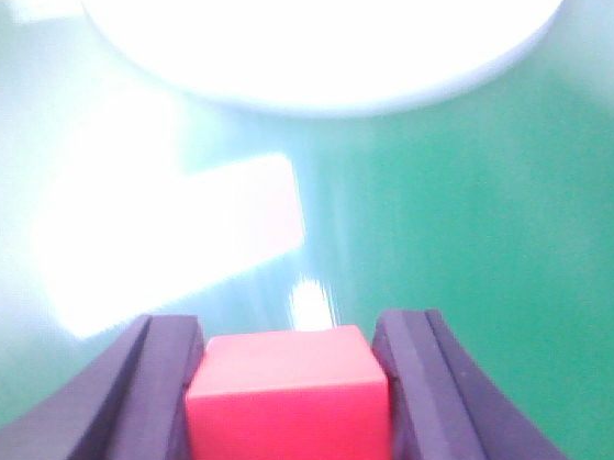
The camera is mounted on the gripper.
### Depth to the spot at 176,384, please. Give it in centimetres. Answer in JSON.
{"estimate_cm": 9.8}

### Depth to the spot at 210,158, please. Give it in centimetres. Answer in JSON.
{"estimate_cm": 49.2}

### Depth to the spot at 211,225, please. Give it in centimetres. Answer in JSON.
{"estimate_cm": 45.0}

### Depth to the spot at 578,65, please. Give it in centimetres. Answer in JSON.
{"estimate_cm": 56.8}

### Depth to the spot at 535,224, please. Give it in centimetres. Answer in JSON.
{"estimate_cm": 45.1}

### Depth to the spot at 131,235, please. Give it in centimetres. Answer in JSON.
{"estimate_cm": 44.4}

